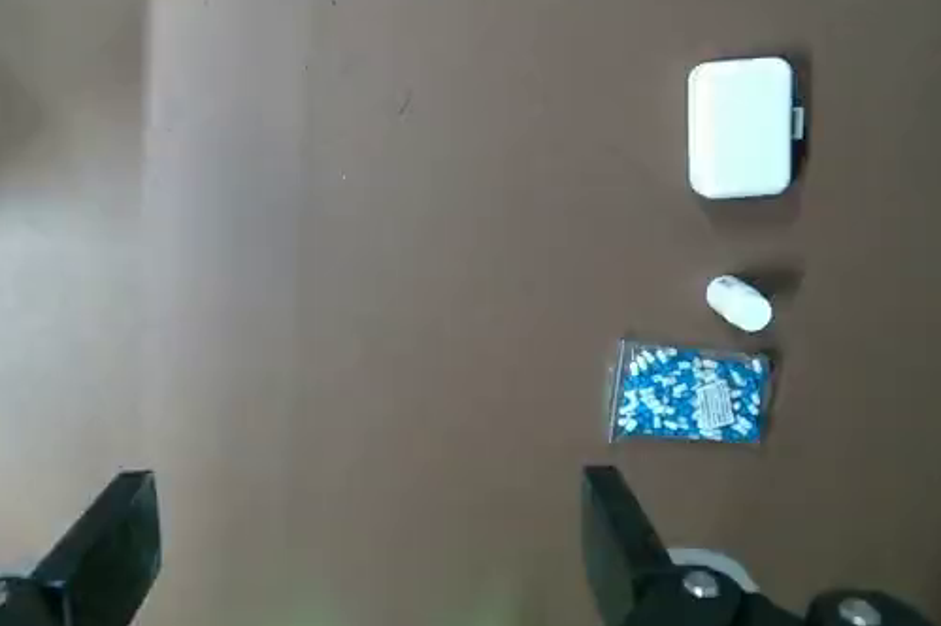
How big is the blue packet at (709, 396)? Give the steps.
True size ≈ 13.6 cm
Edge pixels: (611, 389), (765, 401)
Apparent size = √((765 - 611)² + (401 - 389)²) = 154 px
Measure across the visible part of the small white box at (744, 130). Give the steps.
True size ≈ 10.7 cm
Edge pixels: (744, 59), (744, 197)
Apparent size = 197 - 59 = 138 px
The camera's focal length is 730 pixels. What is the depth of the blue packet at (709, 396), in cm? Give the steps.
Distance = focal length × true size / apparent size = 730 × 13.6 / 154 = 64.5 cm
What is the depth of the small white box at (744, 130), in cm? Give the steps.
Distance = focal length × true size / apparent size = 730 × 10.7 / 138 = 56.6 cm
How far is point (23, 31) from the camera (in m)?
0.590
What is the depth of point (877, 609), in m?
0.090
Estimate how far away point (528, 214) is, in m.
0.616
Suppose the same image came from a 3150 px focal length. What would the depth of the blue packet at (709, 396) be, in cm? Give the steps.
Distance = focal length × true size / apparent size = 3150 × 13.6 / 154 = 278.2 cm
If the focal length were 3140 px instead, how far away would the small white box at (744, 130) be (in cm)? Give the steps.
Distance = focal length × true size / apparent size = 3140 × 10.7 / 138 = 243.5 cm
